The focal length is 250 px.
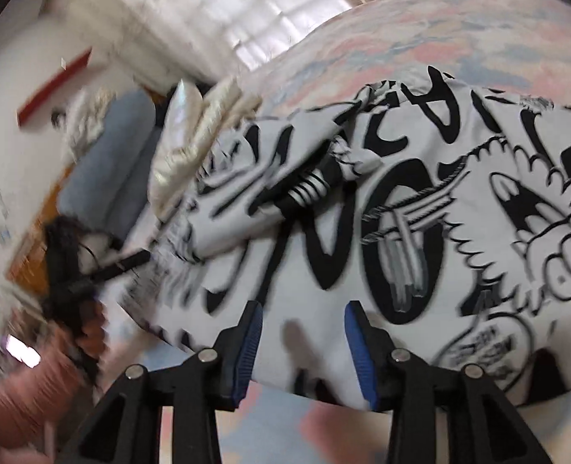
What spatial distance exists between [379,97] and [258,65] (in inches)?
54.88

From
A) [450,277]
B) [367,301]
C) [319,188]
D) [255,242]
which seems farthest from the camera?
[255,242]

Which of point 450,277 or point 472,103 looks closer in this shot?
point 450,277

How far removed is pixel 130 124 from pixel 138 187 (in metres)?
0.274

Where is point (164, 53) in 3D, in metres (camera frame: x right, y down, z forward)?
(-0.778, -1.115, 1.159)

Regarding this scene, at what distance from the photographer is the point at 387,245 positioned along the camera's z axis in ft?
0.466

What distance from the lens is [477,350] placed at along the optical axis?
0.260ft

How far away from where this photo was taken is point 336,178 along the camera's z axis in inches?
7.09

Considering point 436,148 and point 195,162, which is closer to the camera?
point 436,148

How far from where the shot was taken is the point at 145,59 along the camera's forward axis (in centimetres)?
121.8

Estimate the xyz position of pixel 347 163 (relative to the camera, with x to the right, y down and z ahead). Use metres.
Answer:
(0.045, -0.051, 0.178)

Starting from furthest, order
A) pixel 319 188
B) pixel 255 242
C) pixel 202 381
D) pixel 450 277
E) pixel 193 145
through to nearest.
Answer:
pixel 193 145
pixel 255 242
pixel 319 188
pixel 450 277
pixel 202 381

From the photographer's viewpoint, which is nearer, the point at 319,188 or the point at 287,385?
the point at 287,385

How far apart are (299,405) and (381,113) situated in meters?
0.240

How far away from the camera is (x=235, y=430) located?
0.142 meters

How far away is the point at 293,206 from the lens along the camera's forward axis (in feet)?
0.617

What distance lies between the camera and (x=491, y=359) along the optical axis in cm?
7.2

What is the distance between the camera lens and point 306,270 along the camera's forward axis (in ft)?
0.562

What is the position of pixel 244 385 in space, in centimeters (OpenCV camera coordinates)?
(-1.5, 5.2, 7.4)

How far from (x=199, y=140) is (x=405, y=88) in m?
0.391

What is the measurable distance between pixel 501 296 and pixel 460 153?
3.99 inches

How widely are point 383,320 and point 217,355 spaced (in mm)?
86

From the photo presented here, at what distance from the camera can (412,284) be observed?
0.120m
